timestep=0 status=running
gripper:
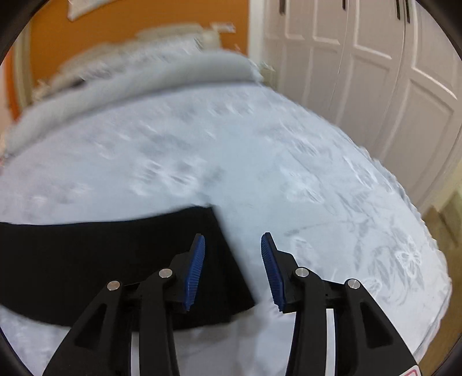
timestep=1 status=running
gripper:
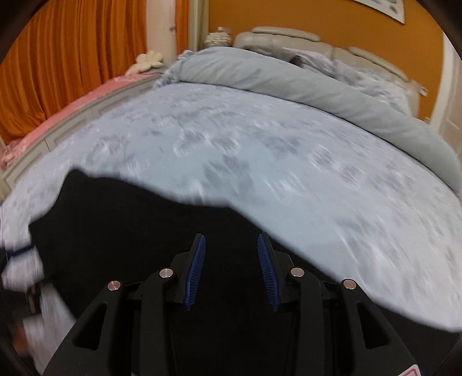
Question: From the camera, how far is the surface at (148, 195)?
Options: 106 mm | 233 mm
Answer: 233 mm

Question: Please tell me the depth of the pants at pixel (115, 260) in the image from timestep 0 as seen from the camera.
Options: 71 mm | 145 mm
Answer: 145 mm

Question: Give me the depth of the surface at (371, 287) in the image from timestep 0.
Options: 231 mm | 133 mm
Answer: 133 mm

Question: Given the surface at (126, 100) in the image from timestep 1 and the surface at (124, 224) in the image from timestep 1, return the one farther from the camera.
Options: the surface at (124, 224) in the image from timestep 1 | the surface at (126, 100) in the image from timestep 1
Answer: the surface at (126, 100) in the image from timestep 1

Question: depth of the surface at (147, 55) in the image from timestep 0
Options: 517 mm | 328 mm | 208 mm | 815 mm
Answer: 815 mm

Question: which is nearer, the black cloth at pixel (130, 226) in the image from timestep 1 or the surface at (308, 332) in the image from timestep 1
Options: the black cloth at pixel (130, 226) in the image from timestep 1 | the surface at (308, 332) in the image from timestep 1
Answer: the surface at (308, 332) in the image from timestep 1

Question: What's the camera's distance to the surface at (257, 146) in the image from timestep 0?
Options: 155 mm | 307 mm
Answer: 307 mm

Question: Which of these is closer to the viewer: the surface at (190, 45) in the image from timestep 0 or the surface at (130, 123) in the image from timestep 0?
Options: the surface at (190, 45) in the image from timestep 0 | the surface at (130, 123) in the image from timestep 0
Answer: the surface at (130, 123) in the image from timestep 0

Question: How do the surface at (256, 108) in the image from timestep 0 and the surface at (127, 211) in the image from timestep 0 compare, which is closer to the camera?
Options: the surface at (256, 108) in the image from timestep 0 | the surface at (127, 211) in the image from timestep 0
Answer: the surface at (127, 211) in the image from timestep 0

